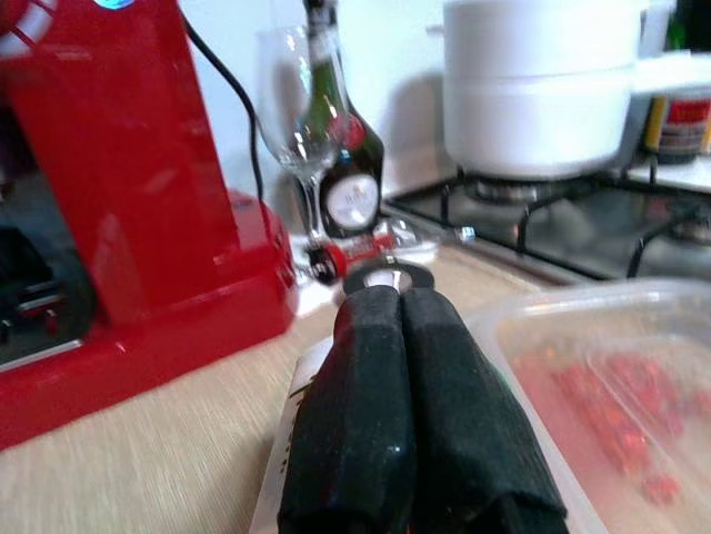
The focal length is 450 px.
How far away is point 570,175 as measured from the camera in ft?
1.521

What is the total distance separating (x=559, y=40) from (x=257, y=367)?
374 millimetres

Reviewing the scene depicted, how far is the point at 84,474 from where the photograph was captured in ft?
0.751

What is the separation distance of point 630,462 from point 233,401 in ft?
0.666

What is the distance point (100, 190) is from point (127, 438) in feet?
0.448

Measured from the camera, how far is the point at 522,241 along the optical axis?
1.272 ft

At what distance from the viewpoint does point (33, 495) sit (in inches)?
8.62

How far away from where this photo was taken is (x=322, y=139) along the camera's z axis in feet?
1.316

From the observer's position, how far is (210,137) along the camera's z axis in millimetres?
290

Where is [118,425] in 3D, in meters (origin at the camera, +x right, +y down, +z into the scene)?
(-0.140, 0.090, 0.259)

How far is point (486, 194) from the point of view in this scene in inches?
20.05

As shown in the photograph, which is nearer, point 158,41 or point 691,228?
point 158,41

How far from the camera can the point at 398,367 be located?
66mm

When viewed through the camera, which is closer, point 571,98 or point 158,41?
point 158,41

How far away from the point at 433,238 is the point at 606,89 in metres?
0.215

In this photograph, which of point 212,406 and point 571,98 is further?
point 571,98

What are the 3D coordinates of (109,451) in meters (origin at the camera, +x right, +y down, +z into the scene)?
(-0.135, 0.097, 0.242)
